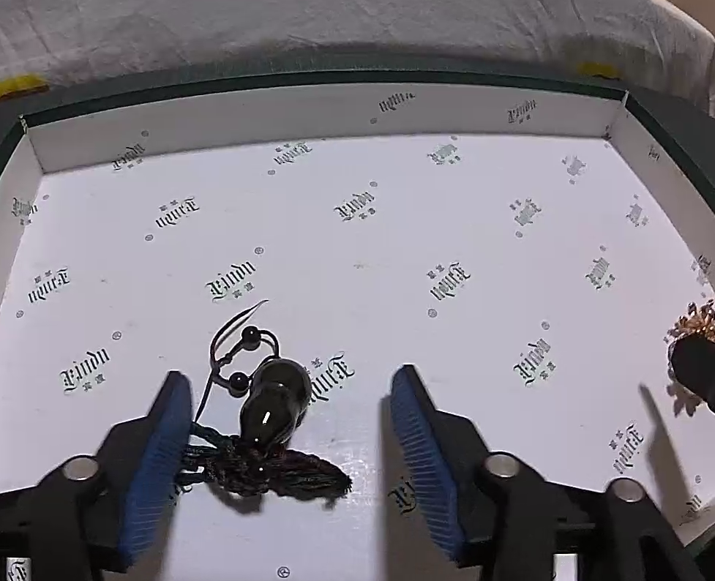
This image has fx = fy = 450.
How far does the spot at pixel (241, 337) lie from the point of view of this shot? Roughly 0.141 meters.
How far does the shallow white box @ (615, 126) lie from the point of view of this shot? Roughly 0.233 meters.
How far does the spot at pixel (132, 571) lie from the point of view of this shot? Roughly 0.092 meters.
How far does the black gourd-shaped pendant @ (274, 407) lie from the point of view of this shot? Roughly 0.113 meters.
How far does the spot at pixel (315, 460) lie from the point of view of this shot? Roughly 0.112 meters.
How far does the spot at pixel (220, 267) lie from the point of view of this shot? Roughly 0.156 meters.
